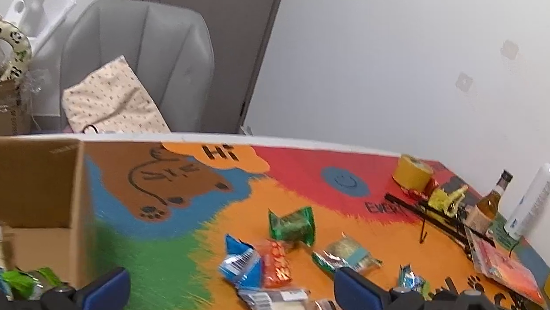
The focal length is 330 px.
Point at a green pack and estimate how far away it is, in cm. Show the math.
Pixel: (292, 226)
Opposite edges: (270, 230), (315, 226)
Size in the image = sqrt((315 - 270)^2 + (230 - 226)^2) = 45 px
Actual size: about 5.2 cm
Distance = focal length * actual size / size in the image = 330 * 5.2 / 45 = 38.1 cm
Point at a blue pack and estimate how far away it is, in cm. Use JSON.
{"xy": [241, 264], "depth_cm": 29.6}
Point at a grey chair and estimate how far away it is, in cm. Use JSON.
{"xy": [144, 61], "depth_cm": 95.9}
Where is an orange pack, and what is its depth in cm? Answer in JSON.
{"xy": [274, 268], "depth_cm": 30.9}
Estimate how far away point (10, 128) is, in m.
1.36
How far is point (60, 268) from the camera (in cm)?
25.4
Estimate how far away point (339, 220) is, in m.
0.44
